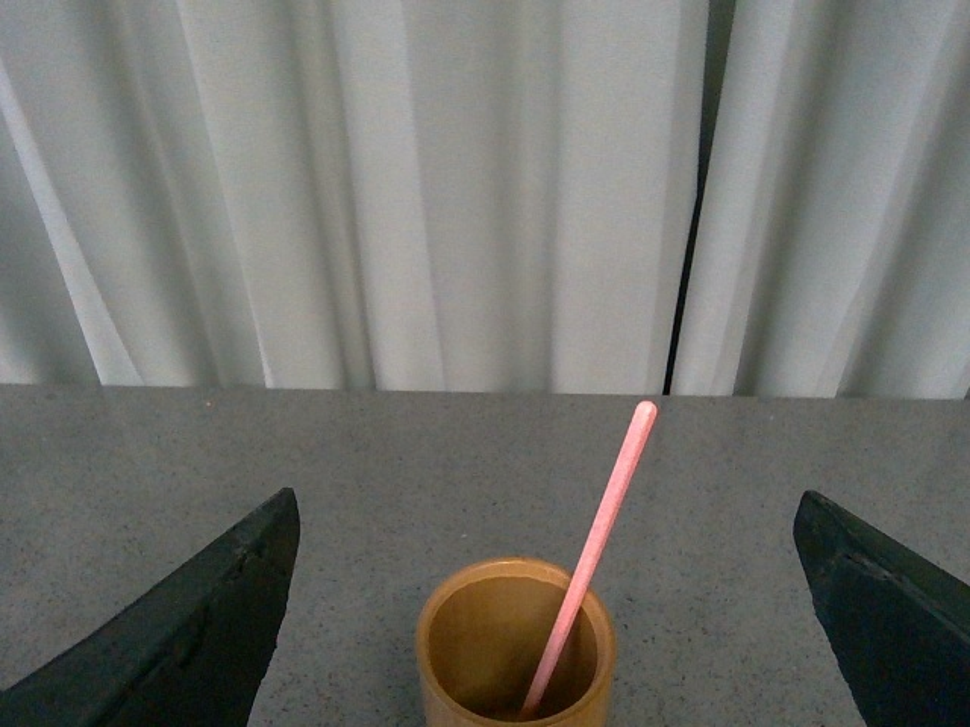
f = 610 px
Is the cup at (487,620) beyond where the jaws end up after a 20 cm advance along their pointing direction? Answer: no
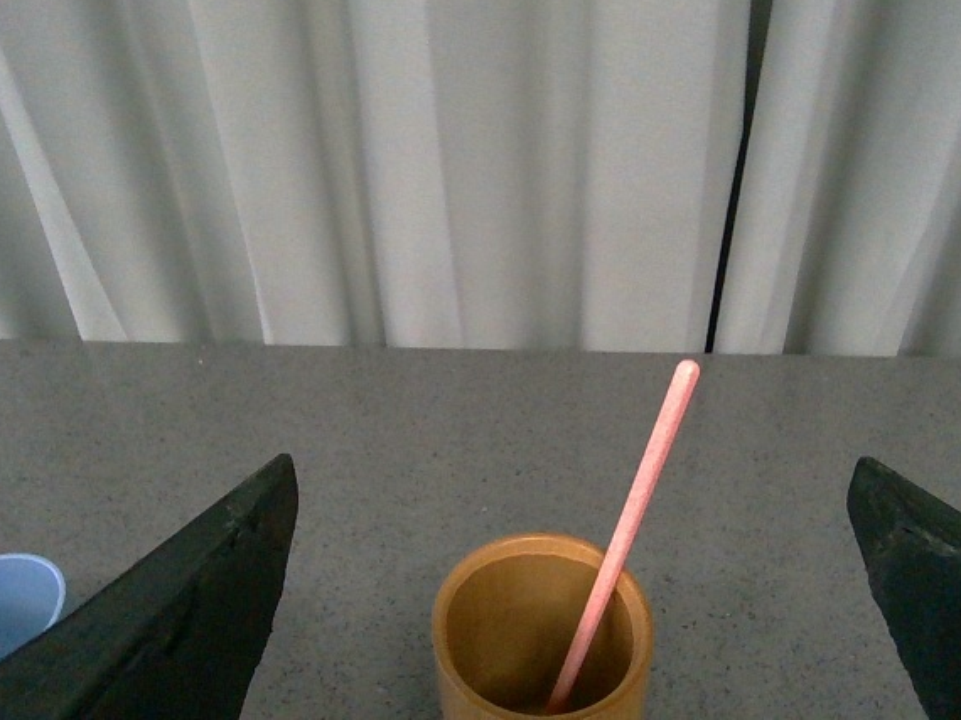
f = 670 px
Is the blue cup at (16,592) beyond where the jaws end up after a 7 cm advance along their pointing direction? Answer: yes
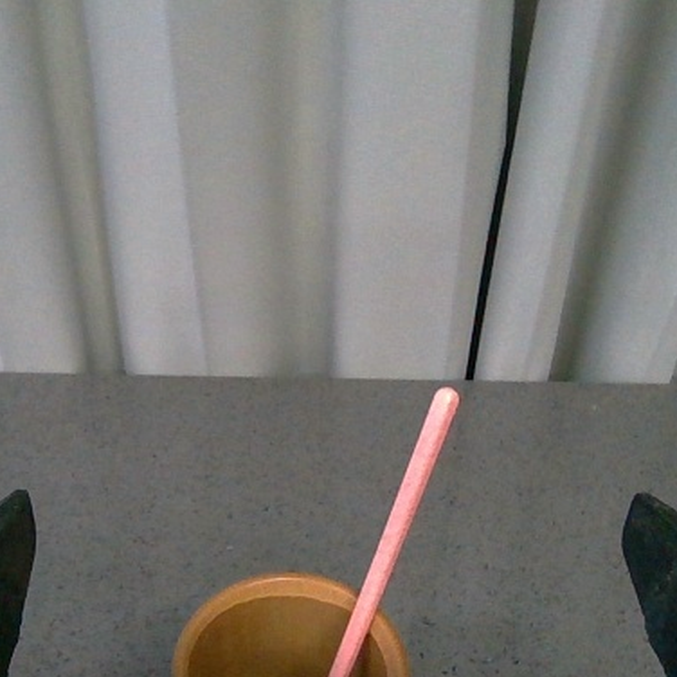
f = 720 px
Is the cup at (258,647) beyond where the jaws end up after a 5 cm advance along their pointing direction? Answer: yes
